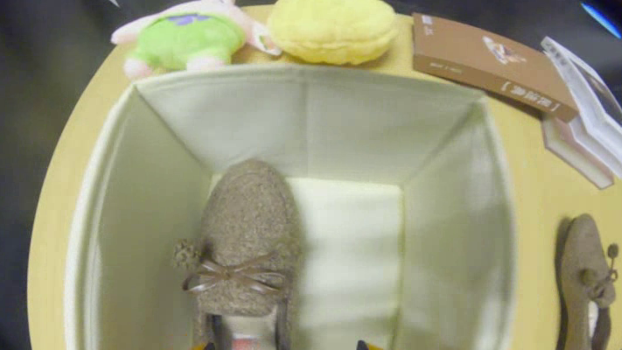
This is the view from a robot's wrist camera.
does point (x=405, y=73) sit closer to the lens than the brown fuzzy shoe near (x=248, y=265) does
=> nope
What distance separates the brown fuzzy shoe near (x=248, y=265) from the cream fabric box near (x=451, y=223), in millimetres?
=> 138
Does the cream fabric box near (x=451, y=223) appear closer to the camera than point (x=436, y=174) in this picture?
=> yep
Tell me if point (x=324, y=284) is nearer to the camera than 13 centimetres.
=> nope
